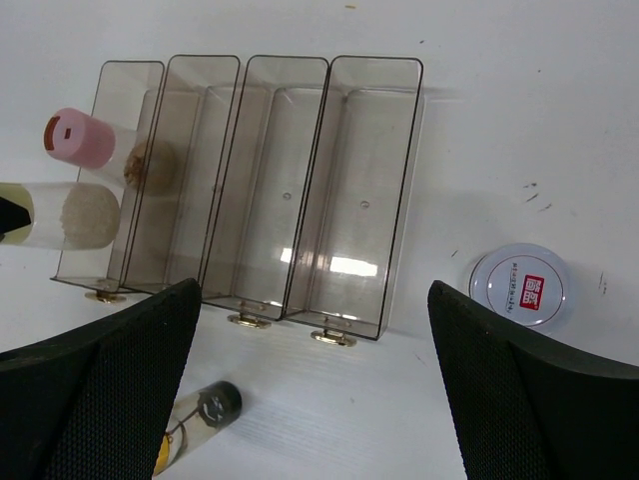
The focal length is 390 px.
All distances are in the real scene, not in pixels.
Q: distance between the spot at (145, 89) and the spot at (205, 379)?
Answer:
It's about 33.2 cm.
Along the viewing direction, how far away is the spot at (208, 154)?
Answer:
I'd say 41.9 cm.
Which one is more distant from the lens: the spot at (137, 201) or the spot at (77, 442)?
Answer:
The more distant is the spot at (137, 201).
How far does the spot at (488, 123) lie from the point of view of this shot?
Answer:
35.0 cm, roughly.
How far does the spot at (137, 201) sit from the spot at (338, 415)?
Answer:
Looks like 28.3 cm.
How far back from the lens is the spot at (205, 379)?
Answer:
Depth: 39.3 cm.
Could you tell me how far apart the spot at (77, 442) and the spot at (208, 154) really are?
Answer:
About 37.4 cm apart.
